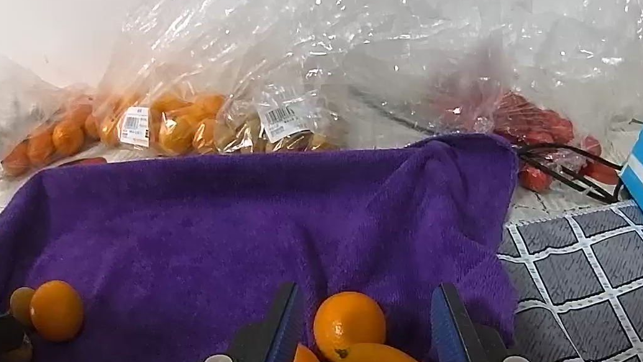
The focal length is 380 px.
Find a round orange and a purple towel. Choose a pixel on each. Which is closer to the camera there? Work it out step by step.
Round orange: at (350, 324), depth ≈ 14.9 cm
Purple towel: at (210, 232), depth ≈ 23.3 cm
Compare the depths: 14.9 < 23.3
Closer: round orange
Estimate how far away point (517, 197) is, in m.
0.27
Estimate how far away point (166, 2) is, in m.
0.29
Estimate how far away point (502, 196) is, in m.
0.24
